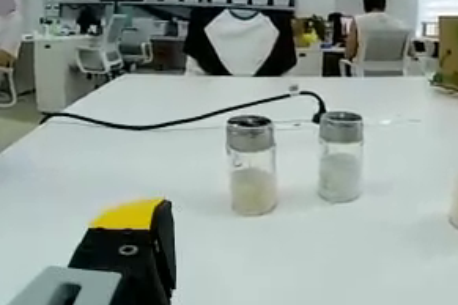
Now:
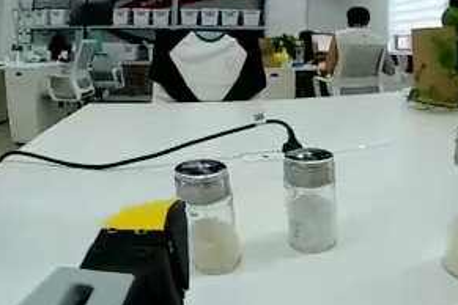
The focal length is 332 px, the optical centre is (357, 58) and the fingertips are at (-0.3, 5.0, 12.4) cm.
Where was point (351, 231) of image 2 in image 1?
[373, 187]
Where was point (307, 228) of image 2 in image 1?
[335, 181]
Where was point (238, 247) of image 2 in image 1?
[276, 192]
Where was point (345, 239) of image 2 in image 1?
[368, 193]
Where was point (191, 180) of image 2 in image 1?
[241, 130]
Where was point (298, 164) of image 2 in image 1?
[332, 122]
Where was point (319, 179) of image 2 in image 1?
[349, 136]
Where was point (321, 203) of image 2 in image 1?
[349, 160]
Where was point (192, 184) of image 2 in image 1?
[242, 134]
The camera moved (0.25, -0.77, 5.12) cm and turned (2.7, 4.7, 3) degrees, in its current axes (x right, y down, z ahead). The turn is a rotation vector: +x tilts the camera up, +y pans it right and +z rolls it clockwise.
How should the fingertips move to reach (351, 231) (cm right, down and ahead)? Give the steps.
Same point in image 1: (373, 187)
Lens distortion: too large to triangulate
Depth by eye ≈ 29.6 cm
Right of the camera ≈ -0.6 cm
Down from the camera ≈ 17.2 cm
Offset = (right, down, depth) − fingertips = (-0.6, 17.2, 29.6) − (-0.3, 5.0, 12.4) = (-0.3, 12.2, 17.2) cm
Between the fingers? no
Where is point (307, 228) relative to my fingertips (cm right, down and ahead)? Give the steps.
Same point in image 1: (335, 181)
Lens distortion: too large to triangulate
Depth by eye ≈ 25.3 cm
Right of the camera ≈ -4.2 cm
Down from the camera ≈ 14.5 cm
Offset = (right, down, depth) − fingertips = (-4.2, 14.5, 25.3) − (-0.3, 5.0, 12.4) = (-3.9, 9.5, 12.9) cm
Between the fingers? no
